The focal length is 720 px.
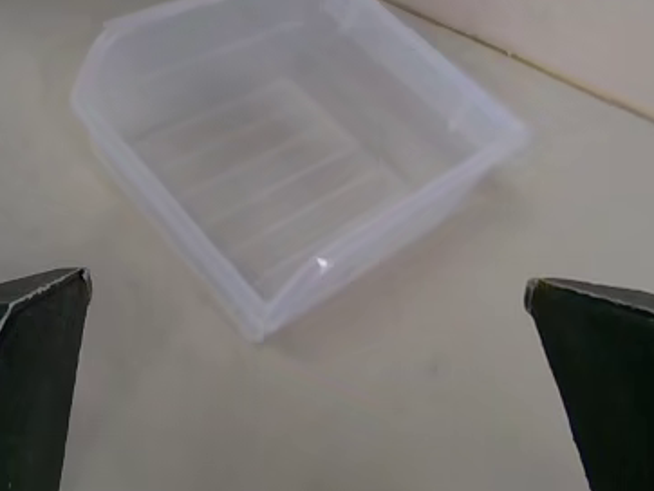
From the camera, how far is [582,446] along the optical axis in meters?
0.094

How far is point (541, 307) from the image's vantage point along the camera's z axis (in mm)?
103

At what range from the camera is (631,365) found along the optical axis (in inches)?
3.23

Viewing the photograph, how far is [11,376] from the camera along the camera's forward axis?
6.9 cm

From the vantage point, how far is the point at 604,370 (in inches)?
3.45

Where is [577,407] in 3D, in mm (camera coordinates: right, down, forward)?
(32, 21, 95)

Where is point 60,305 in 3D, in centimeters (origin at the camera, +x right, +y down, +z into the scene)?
(-3.3, 0.8, 8.7)

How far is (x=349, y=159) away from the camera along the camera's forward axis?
277mm

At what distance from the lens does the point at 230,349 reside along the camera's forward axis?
0.209 meters

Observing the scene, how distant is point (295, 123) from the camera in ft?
0.919

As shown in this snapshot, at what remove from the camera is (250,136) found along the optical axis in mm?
270
